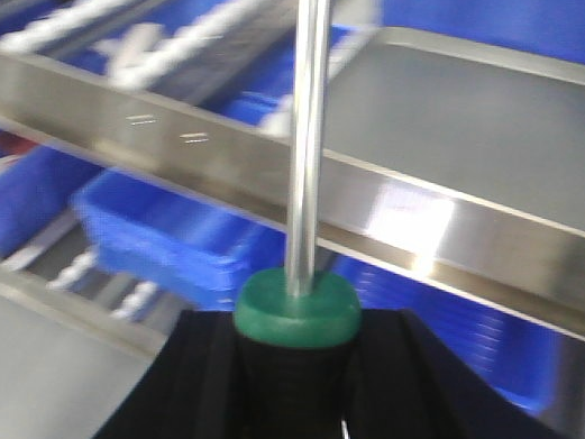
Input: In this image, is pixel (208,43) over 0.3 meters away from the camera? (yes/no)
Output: yes
